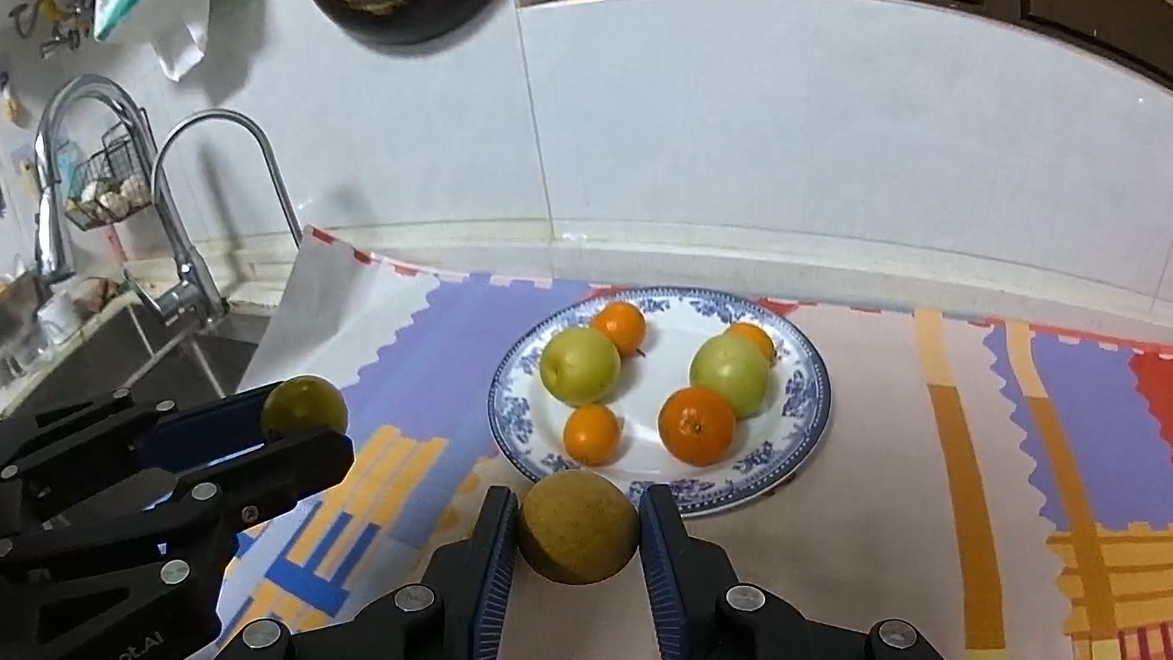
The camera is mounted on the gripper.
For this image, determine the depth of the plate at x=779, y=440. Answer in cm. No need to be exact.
27
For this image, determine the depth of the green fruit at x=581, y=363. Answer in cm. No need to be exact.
31
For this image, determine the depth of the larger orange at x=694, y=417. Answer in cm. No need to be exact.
26
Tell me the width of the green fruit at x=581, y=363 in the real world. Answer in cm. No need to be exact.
5
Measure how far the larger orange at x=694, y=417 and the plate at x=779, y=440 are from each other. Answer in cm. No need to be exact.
6
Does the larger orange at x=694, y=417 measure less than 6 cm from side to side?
yes
